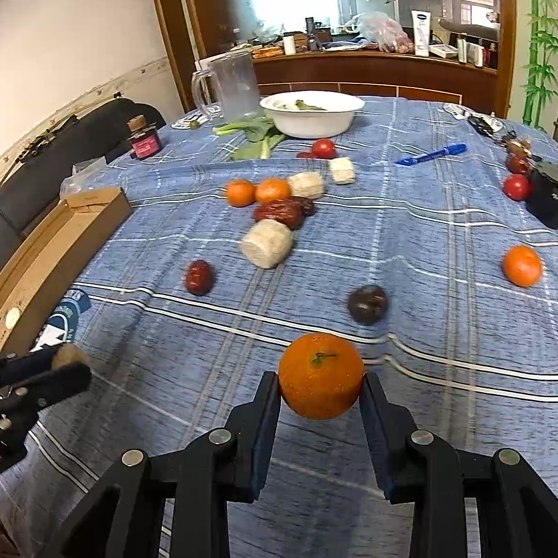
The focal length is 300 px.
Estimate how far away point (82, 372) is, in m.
0.129
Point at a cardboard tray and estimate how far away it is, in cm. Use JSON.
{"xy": [73, 230], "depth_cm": 34.0}
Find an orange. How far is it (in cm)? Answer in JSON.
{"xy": [320, 369], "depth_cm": 10.5}
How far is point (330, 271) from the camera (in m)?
0.225
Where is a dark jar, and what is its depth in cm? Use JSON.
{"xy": [146, 143], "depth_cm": 44.4}
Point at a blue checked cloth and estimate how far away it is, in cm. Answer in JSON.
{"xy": [552, 371], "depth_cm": 14.7}
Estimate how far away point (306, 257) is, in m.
0.237
